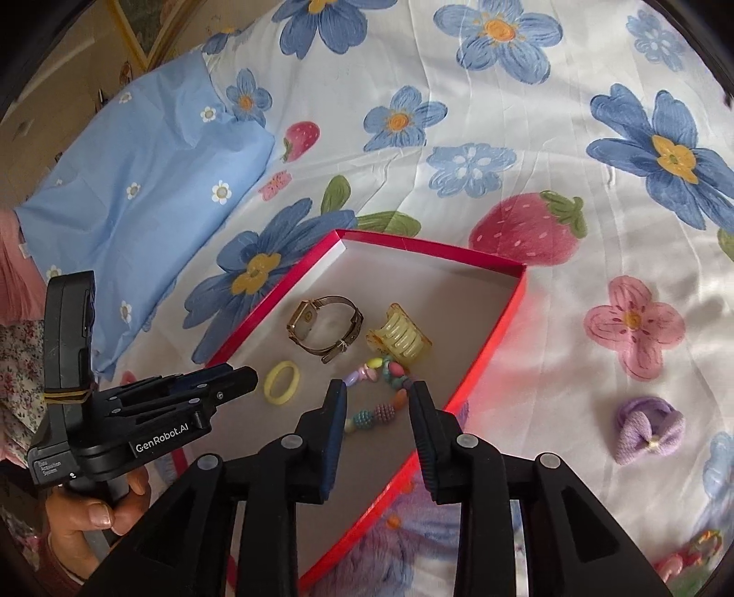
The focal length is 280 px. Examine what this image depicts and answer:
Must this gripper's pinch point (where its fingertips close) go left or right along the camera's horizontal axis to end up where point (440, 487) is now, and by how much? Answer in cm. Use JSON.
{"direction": "right", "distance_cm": 1.7}

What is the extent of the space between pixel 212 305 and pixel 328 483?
36.6cm

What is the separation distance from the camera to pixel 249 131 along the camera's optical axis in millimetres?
508

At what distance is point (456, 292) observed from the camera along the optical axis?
21.2 cm

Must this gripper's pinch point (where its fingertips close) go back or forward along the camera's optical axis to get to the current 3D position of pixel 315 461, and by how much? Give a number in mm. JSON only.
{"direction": "back", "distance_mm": 56}

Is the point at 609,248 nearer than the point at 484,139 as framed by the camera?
Yes

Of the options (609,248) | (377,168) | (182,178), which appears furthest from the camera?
(182,178)

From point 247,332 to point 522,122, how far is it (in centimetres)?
44.0

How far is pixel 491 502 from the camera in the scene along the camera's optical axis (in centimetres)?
5.2

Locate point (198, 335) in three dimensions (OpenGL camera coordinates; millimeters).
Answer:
(-232, -28, -327)

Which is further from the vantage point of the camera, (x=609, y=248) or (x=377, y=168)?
(x=377, y=168)

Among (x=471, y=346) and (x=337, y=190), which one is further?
(x=337, y=190)

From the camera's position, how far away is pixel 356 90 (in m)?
0.378

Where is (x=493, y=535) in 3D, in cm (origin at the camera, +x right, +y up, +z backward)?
(2.6, -4.7, -4.2)

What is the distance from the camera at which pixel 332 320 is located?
25.0cm

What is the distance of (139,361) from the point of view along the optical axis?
1.182 ft

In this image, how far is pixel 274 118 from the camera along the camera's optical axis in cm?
50.5

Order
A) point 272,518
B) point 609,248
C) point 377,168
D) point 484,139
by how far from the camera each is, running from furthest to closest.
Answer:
point 377,168
point 484,139
point 609,248
point 272,518

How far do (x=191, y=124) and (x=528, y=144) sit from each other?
778 mm

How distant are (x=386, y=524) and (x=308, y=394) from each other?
0.116 m

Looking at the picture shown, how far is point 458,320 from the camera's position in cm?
19.7

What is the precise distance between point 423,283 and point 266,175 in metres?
0.507

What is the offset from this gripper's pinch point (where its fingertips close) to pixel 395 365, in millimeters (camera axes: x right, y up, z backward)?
(14, 3, -55)

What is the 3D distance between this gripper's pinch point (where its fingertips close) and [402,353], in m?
0.058

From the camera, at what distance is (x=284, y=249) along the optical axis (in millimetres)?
360

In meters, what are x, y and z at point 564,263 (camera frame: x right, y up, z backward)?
(0.153, 0.041, -0.186)

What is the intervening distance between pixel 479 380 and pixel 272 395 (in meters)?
0.164
